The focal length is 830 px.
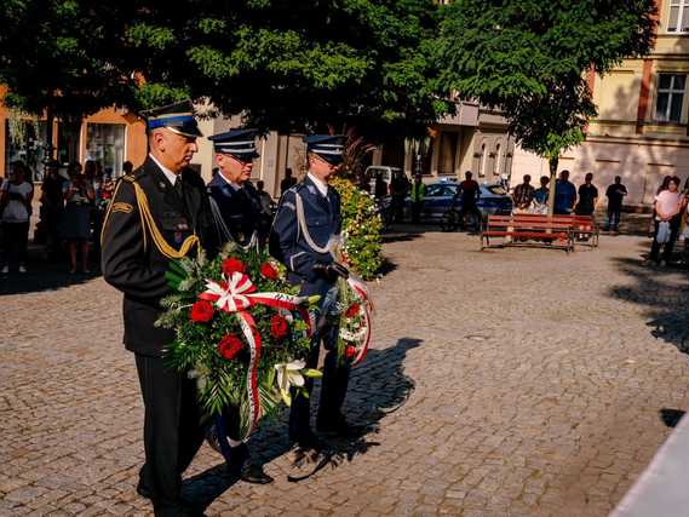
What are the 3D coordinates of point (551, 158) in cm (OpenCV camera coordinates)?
(512, -249, 2061)

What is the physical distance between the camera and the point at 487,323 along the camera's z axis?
35.1 ft

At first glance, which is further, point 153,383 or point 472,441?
point 472,441

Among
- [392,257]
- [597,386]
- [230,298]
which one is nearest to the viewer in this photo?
[230,298]

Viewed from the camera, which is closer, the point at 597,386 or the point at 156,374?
the point at 156,374

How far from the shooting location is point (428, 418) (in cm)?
668

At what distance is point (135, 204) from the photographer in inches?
165

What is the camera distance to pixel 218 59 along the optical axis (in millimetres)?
15626

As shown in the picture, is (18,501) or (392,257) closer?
(18,501)

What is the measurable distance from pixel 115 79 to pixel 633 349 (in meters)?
11.5

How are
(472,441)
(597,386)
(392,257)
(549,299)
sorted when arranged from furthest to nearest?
(392,257) → (549,299) → (597,386) → (472,441)

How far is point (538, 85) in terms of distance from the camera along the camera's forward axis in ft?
62.4

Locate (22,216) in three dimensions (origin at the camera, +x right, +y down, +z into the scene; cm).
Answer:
(-509, -67, 1319)

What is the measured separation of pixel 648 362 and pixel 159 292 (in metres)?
6.42

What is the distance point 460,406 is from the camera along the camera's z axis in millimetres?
7032

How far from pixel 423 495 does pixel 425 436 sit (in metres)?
1.13

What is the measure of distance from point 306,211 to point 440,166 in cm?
5025

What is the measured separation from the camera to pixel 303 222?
575cm

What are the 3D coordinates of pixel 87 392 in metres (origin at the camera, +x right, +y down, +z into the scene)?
(-2.15, 1.13, 6.99)

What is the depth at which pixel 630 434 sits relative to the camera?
6.48 m

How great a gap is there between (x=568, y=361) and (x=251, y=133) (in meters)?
4.74

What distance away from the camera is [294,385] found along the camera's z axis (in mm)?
4521

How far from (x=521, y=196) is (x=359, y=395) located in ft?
57.6
